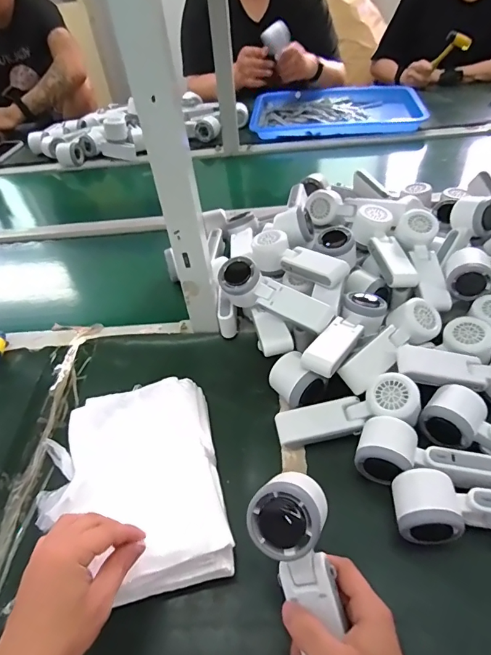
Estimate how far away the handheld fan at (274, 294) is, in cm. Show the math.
Endpoints: (220, 269), (323, 330)
True size ≈ 16.3 cm
Apparent size = √((323 - 220)² + (330 - 269)²) = 120 px
Focal length ≈ 430 px
Distance = focal length × true size / apparent size = 430 × 16.3 / 120 = 58.4 cm
